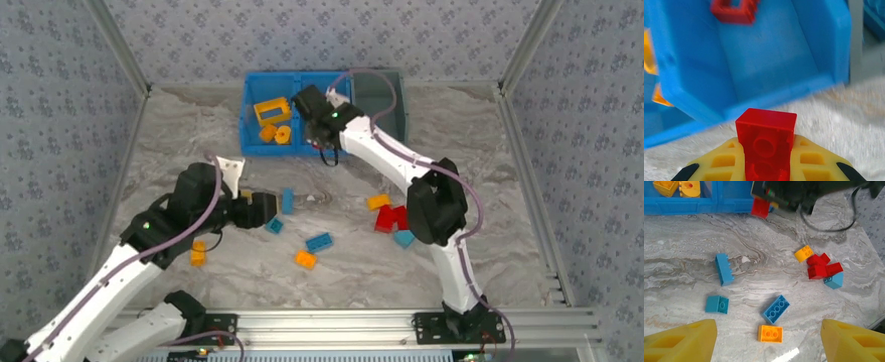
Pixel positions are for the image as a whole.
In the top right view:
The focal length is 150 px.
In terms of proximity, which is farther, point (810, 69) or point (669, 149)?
point (669, 149)

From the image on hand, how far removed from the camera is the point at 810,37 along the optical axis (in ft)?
0.607

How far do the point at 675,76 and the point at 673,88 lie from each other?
0.035 ft

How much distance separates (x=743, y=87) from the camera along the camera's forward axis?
0.751 feet

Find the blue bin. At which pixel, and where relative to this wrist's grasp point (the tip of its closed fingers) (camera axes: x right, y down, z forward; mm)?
[768, 61], offset (4, -81, 130)

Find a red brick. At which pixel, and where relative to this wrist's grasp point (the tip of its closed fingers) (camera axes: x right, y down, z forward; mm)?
(766, 138), offset (0, -12, -21)

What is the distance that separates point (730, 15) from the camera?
0.717 ft

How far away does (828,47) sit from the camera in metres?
0.133

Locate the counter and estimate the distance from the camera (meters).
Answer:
(854, 113), 0.190 meters

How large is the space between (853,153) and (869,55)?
12.4 centimetres

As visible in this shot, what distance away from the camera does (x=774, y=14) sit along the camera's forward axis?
0.748 ft

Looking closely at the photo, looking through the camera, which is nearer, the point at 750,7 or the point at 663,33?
the point at 663,33

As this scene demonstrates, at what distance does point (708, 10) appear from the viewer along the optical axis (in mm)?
235

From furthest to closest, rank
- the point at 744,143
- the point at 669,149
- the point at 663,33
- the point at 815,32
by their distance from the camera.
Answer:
the point at 669,149 > the point at 815,32 > the point at 663,33 > the point at 744,143

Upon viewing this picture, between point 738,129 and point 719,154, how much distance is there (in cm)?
1.5

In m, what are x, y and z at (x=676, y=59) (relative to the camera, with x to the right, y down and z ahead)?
(-0.080, -0.028, 0.131)

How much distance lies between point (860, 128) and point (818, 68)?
0.094 m

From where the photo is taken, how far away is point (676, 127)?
0.190 meters

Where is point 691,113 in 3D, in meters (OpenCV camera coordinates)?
(-0.075, 0.023, 0.148)

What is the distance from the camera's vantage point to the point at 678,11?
159mm
